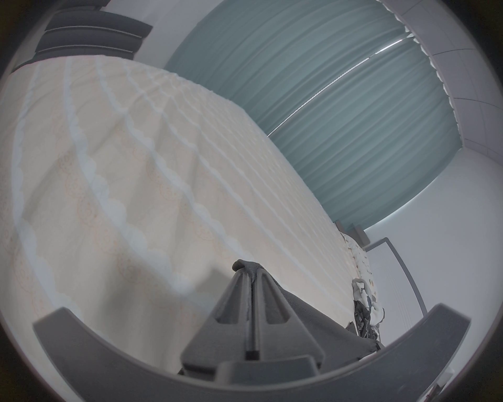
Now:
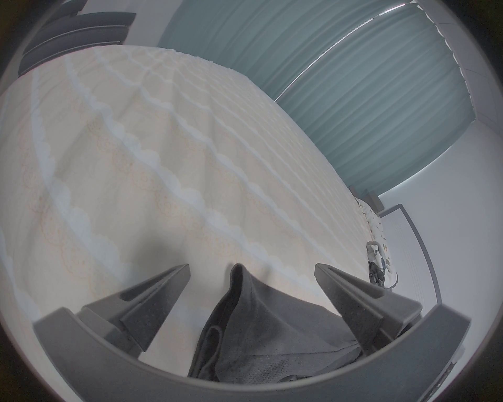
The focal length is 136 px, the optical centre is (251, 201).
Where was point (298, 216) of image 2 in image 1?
[278, 270]
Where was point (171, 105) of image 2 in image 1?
[153, 141]
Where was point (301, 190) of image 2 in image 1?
[284, 238]
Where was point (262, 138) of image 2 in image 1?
[248, 179]
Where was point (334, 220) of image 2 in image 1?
[318, 264]
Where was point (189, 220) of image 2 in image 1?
[152, 288]
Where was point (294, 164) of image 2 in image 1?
[279, 207]
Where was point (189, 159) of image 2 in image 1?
[160, 213]
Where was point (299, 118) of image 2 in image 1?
[290, 153]
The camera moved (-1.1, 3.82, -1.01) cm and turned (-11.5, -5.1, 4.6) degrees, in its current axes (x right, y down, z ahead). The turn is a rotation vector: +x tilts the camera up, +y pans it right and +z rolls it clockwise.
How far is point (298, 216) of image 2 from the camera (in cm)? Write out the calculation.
Match in image 1: (278, 270)
Lens distortion: too large to triangulate
Depth ≈ 22.7 cm
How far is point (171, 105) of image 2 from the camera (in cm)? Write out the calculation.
Match in image 1: (153, 141)
Lens distortion: too large to triangulate
Depth ≈ 15.3 cm
